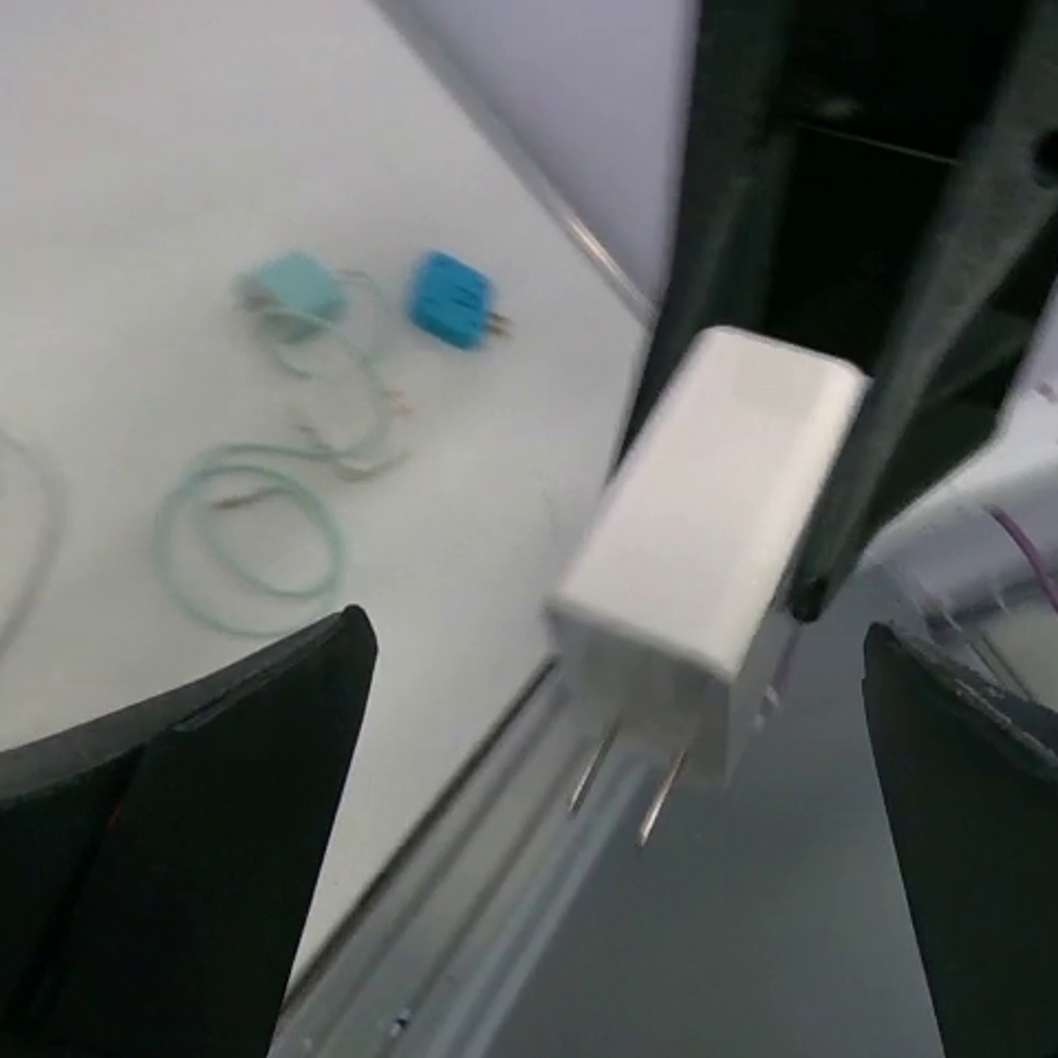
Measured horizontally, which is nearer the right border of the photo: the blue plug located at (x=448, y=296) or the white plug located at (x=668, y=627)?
The white plug
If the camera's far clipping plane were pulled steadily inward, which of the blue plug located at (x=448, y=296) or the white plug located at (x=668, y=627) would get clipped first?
The blue plug
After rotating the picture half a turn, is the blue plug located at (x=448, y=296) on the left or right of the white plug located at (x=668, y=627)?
Right
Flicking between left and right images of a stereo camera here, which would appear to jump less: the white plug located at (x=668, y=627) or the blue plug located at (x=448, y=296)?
The blue plug
